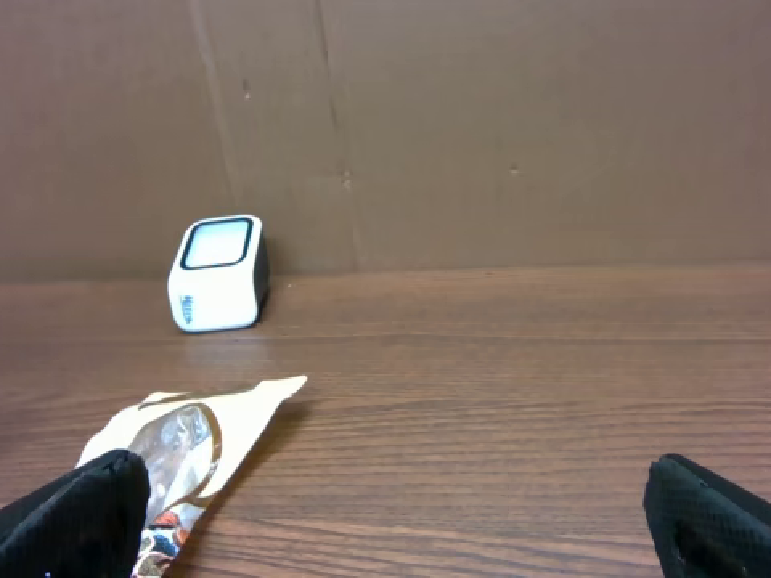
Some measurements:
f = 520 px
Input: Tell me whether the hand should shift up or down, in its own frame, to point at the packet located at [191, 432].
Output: For pointing at the packet located at [191, 432], the required vertical shift in the gripper frame is down.
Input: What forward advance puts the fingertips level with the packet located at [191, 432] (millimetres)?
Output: The remaining forward travel before the fingers are even with the packet located at [191, 432] is 196 millimetres.
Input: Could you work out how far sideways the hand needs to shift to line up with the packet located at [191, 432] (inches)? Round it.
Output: The left-right offset of the packet located at [191, 432] with respect to the end effector is 5 inches to the left.
